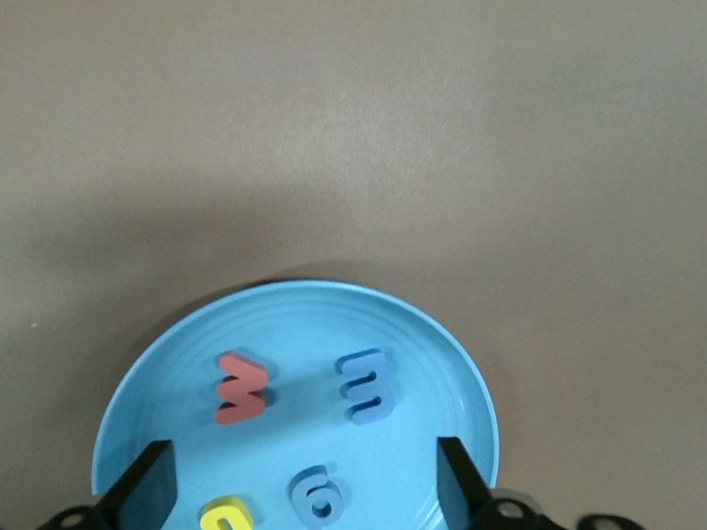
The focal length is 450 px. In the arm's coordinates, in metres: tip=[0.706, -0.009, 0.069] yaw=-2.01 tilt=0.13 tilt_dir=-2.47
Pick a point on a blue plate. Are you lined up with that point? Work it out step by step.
Blue plate: at (294, 326)
Spot straight below the gripper: (298, 376)
Gap right in the picture: about -0.001 m
Gap up in the picture: about 0.027 m
Picture right, in the arm's axes = (cos(yaw), sin(yaw)) = (cos(-2.01), sin(-2.01)) = (-0.425, -0.905)
Picture up, in the arm's axes = (-sin(yaw), cos(yaw)) = (0.905, -0.425)
Move = gap right * picture right + gap up * picture up = -0.001 * (-0.425, -0.905) + 0.027 * (0.905, -0.425) = (0.025, -0.011) m
New position = tip + move = (0.706, -0.009) + (0.025, -0.011) = (0.731, -0.020) m
Length of the move = sqrt(0.025^2 + (-0.011)^2) = 0.027 m
Lined up (within 0.02 m)? 0.027 >= 0.02, so no
